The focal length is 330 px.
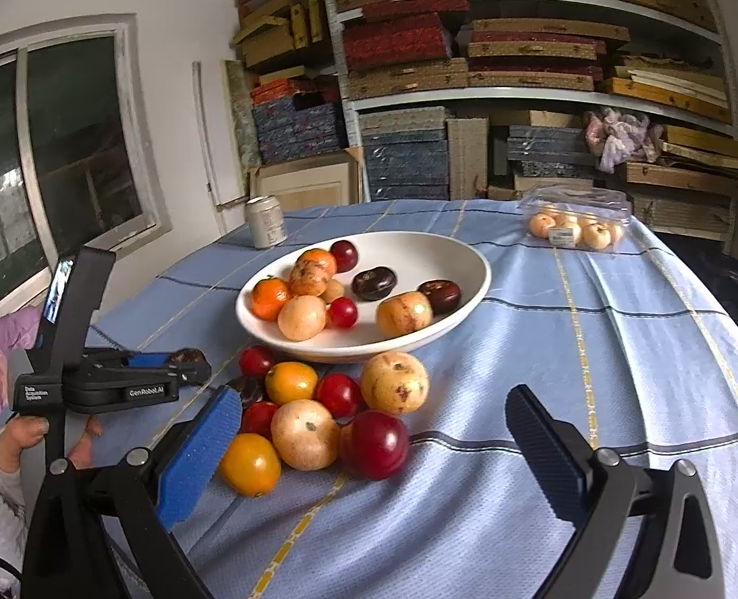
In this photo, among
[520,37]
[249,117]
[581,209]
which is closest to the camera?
[581,209]

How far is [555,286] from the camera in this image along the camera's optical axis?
1.045 ft

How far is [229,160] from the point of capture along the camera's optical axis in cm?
151.8

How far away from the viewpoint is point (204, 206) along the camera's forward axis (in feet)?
4.744

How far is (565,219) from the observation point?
16.54 inches

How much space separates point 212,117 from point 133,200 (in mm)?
580

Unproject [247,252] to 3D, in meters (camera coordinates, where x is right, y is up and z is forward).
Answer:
(-0.226, 0.088, 0.572)

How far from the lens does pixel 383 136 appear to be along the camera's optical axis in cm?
135.1

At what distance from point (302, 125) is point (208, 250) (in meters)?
1.221

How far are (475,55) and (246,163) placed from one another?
129.8cm

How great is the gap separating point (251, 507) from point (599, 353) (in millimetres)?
281

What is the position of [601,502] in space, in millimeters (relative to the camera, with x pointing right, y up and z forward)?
(50, -44, 46)

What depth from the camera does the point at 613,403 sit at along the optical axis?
173 millimetres

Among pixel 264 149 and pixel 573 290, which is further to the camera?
pixel 264 149

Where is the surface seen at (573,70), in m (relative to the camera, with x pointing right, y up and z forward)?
(0.835, 0.935, 0.876)

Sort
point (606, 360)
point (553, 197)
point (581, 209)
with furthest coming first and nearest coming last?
1. point (553, 197)
2. point (581, 209)
3. point (606, 360)

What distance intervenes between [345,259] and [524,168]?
3.681ft

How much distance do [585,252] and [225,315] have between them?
0.491m

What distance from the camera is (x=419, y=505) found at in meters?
0.151

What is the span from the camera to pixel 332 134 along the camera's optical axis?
4.832 feet

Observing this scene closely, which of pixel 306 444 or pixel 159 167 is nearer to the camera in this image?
pixel 306 444

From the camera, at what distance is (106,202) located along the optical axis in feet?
3.503

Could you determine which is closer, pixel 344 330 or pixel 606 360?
pixel 606 360
